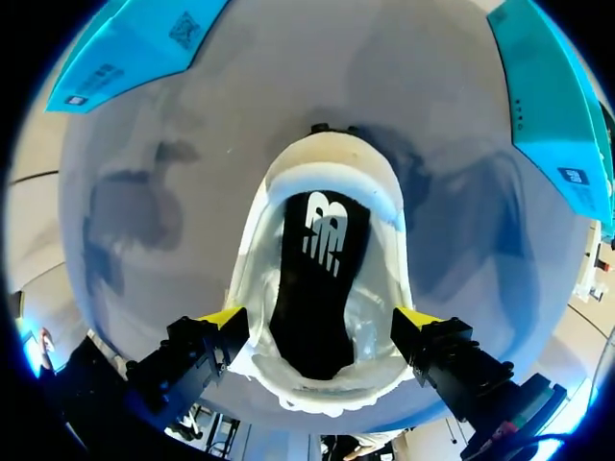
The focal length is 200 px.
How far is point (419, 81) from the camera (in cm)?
14.2
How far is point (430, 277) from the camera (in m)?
0.195
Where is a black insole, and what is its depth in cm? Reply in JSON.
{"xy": [312, 279], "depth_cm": 14.3}
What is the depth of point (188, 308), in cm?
21.0
